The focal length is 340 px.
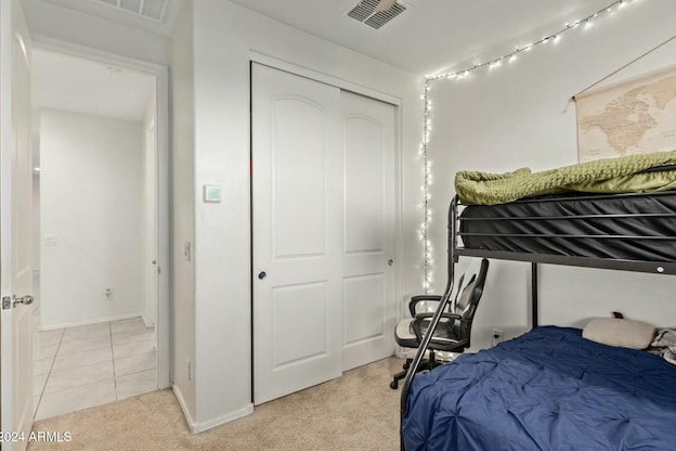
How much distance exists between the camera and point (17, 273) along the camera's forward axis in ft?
5.18

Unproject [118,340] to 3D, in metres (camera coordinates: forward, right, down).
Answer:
(3.68, -2.35, 1.24)

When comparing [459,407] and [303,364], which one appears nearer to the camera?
[459,407]

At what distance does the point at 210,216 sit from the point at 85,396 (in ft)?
5.59

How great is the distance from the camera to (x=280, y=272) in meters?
2.43

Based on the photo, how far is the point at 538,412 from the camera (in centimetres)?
119

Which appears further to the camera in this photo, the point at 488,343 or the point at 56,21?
the point at 488,343

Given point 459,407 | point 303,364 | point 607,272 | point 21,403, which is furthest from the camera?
point 303,364

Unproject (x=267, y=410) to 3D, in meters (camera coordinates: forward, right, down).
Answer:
(2.27, -0.47, 1.23)

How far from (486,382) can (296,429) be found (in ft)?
4.02

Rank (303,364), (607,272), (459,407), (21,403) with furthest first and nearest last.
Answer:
(303,364) > (607,272) > (21,403) > (459,407)

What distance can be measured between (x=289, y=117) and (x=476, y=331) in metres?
2.31

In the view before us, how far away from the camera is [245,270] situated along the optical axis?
88.2 inches

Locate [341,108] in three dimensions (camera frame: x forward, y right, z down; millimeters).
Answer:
(2792, 32, -953)

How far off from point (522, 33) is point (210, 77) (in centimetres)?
230

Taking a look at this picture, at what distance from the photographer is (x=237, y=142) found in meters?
2.20

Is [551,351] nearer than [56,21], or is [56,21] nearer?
[551,351]

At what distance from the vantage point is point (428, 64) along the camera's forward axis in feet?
10.1

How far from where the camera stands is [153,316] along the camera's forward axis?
408 cm

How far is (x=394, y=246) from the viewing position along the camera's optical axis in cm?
314

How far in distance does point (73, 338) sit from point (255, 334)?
9.05 ft

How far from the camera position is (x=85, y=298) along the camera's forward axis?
168 inches

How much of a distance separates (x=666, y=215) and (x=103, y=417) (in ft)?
9.96
